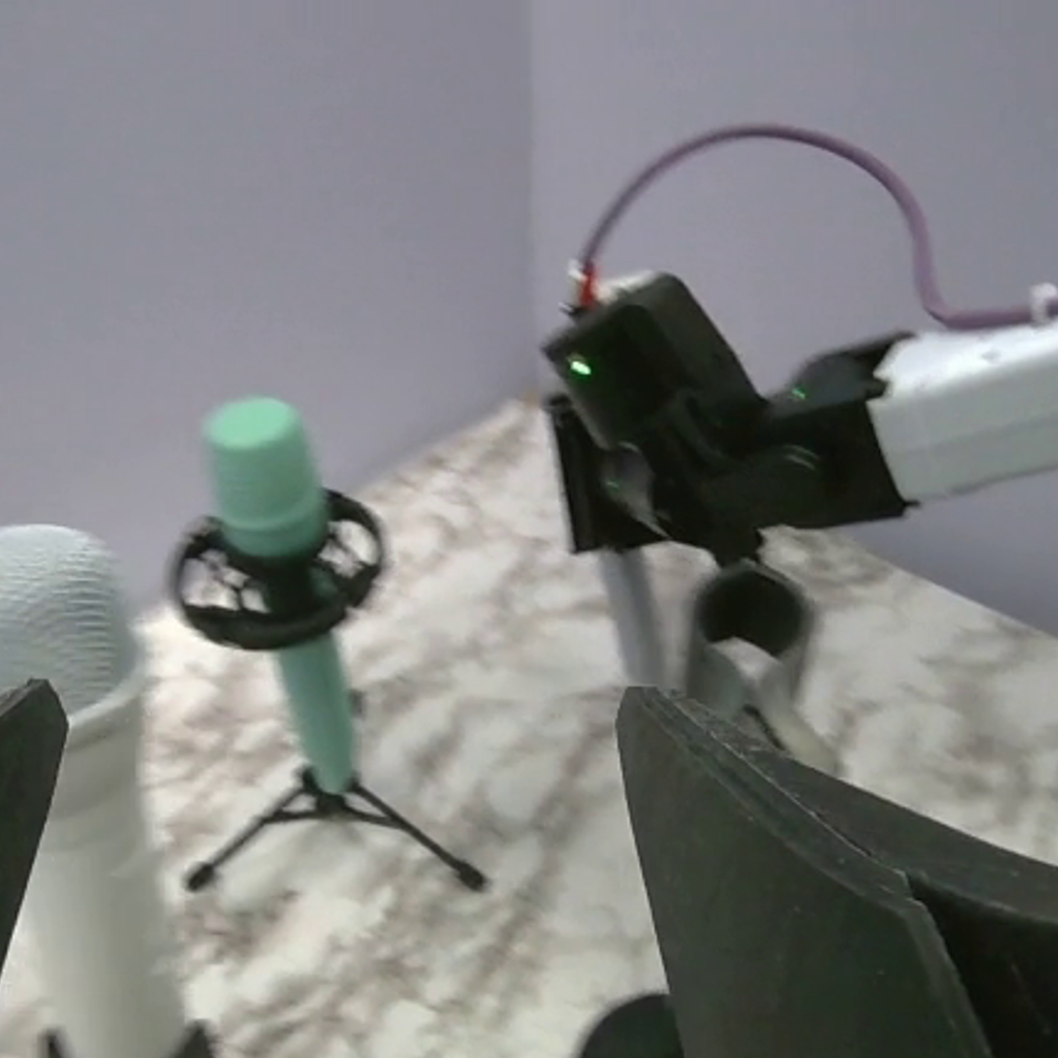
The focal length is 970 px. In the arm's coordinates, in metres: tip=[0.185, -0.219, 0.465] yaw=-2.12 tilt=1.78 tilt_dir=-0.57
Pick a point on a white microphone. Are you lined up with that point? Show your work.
White microphone: at (38, 655)
Where the gripper would land, going straight down: below the picture
Offset right in the picture ≈ -0.065 m
Offset up in the picture ≈ 0.035 m
Picture right, in the arm's axes = (cos(yaw), sin(yaw)) = (cos(-2.12), sin(-2.12)) = (-0.522, -0.853)
Picture up, in the arm's axes = (-sin(yaw), cos(yaw)) = (0.853, -0.522)
Move = offset right * picture right + offset up * picture up = -0.065 * (-0.522, -0.853) + 0.035 * (0.853, -0.522) = (0.064, 0.037) m
Goal = tip + move = (0.185, -0.219) + (0.064, 0.037) = (0.249, -0.182) m
Distance to move = sqrt(0.064^2 + 0.037^2) = 0.074 m
Lined up (within 0.02 m)? 0.074 >= 0.02, so no
